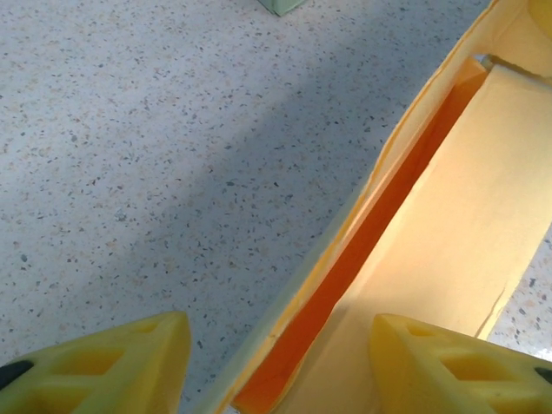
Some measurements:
Prompt: At what distance from the camera does the point at (509, 326) appear?
A. 5.0 cm
B. 2.6 cm
C. 9.5 cm
D. 18.2 cm
Response: D

Prompt: Nearer to camera: the point at (366, 372), or the point at (400, 109)?
A. the point at (400, 109)
B. the point at (366, 372)
Response: B

Prompt: What is the distance between the camera and the point at (16, 95)?
A. 54.2 cm
B. 25.0 cm
Response: B

Prompt: Find the distance between the point at (169, 164) and the camera.
A. 13.9 cm
B. 36.3 cm
C. 22.4 cm
Response: C

Prompt: Checking: how far is the point at (110, 67) from the point at (509, 326)?
A. 19.2 cm
B. 31.3 cm
C. 11.8 cm
D. 50.9 cm
Response: B

